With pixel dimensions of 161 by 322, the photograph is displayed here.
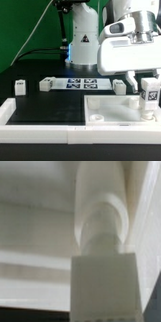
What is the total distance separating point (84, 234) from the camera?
3.65 inches

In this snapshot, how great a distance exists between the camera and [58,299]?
0.149m

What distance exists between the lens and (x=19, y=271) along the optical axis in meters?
0.145

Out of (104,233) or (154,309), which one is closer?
(104,233)

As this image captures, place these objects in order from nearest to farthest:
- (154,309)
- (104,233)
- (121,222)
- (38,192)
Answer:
(104,233), (121,222), (38,192), (154,309)

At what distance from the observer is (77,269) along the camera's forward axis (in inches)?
3.18

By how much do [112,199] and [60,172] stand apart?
0.141ft

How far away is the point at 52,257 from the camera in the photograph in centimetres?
13.1

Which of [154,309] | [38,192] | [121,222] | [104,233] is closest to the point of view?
[104,233]

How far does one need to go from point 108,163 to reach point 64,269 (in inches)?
1.90

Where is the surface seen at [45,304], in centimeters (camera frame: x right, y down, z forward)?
(-2.5, 2.6, 15.3)

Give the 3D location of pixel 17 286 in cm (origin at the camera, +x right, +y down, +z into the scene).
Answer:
(-4.3, 1.7, 14.7)

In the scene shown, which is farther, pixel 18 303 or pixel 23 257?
pixel 18 303

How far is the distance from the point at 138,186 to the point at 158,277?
9.5 cm

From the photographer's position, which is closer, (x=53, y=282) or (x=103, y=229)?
(x=103, y=229)

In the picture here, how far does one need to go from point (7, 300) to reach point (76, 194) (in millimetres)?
67

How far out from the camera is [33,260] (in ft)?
0.431

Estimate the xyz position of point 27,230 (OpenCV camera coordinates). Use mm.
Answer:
(-33, -4, 136)

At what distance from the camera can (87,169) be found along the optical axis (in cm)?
12.1

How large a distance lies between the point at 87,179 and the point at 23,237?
4.5 cm

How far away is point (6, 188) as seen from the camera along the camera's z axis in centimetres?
13.8

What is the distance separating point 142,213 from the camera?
4.70 inches

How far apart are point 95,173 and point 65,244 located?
3.4 cm
